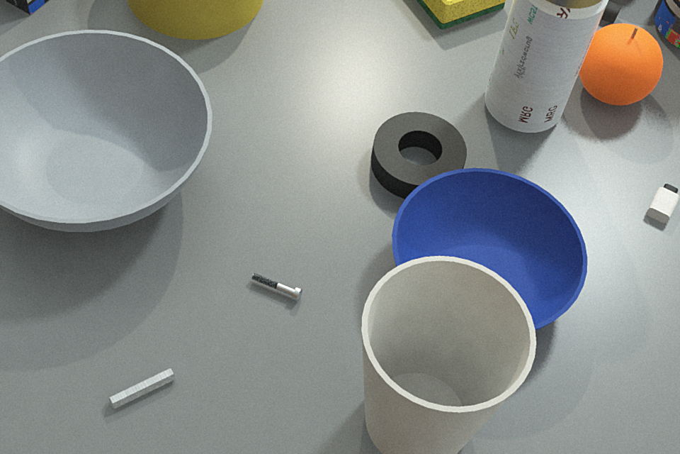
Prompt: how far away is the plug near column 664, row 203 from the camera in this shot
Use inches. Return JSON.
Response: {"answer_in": 27.8}

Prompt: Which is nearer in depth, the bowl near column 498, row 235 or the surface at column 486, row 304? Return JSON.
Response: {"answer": "surface at column 486, row 304"}

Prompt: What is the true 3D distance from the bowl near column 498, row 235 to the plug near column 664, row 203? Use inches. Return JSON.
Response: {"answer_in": 5.0}

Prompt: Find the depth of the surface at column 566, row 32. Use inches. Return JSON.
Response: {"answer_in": 25.7}

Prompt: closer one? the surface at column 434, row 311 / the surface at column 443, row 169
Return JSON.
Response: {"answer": "surface at column 434, row 311"}

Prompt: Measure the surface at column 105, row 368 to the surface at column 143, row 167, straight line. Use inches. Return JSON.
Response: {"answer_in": 6.1}

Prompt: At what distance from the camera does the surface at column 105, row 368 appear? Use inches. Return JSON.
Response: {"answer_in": 24.0}

